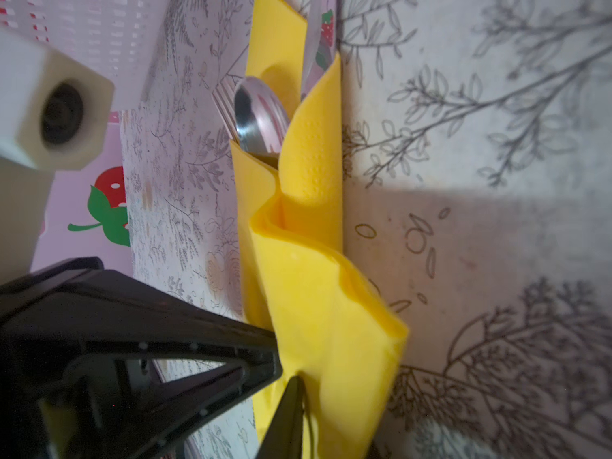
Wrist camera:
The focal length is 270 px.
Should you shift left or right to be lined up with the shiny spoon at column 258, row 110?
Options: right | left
left
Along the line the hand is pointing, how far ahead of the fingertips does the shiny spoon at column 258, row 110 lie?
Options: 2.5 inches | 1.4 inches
1.4 inches
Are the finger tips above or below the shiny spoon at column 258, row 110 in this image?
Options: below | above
below
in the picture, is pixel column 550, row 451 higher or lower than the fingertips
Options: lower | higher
lower
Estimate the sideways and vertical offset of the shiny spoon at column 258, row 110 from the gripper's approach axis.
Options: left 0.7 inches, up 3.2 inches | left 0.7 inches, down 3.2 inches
left 0.7 inches, up 3.2 inches
